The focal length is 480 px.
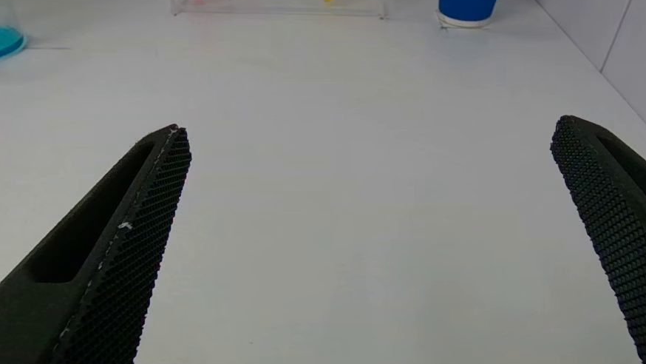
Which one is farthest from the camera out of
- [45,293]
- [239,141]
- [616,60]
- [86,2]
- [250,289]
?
[86,2]

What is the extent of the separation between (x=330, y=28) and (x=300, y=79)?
0.373 feet

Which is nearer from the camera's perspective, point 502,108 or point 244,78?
point 502,108

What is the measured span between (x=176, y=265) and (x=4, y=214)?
0.393 feet

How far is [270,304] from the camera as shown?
0.252 metres

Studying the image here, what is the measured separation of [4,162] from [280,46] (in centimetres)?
25.5

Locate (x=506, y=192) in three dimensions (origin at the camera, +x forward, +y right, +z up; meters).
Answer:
(0.317, 0.122, -0.007)

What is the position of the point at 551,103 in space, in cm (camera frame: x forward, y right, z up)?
(40.1, 19.4, 6.6)

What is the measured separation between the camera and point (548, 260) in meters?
0.275

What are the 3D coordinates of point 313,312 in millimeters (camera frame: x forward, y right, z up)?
(248, -5, -66)

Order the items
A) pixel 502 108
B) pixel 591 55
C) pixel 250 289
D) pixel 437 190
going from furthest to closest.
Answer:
1. pixel 591 55
2. pixel 502 108
3. pixel 437 190
4. pixel 250 289

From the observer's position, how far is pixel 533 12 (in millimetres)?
549

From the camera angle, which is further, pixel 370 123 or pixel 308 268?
pixel 370 123

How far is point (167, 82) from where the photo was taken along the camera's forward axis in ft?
1.371

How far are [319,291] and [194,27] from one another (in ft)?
1.168

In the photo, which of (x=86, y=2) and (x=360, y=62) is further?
(x=86, y=2)

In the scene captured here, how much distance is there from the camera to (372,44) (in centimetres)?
48.1

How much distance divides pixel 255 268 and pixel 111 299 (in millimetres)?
188

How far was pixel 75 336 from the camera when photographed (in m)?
0.072

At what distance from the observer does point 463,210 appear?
0.305 metres

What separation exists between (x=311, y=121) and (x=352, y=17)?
209 mm

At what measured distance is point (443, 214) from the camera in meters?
0.302

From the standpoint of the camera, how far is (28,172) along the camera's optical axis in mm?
328
